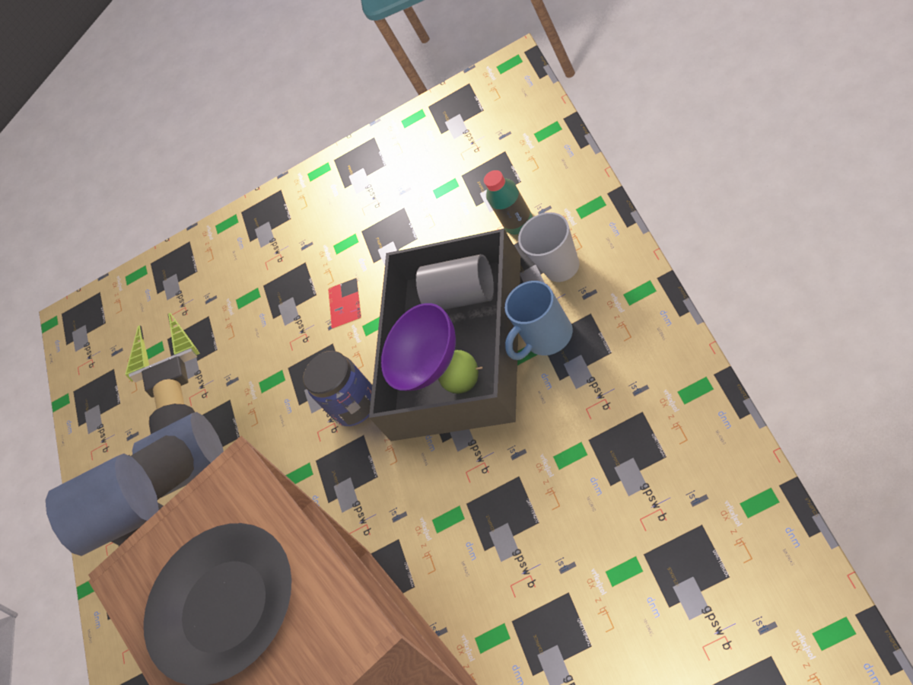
Query: How far apart are the mug at column 456, row 282 and the bowl at column 418, row 348 in real space, point to point?
Result: About 0.11m.
Query: What's the distance from my viewpoint to the bowl at column 418, row 348?
Result: Around 1.90m.
Query: How far back from the lens is the cup at column 548, row 240?
Result: 1.95m, roughly.
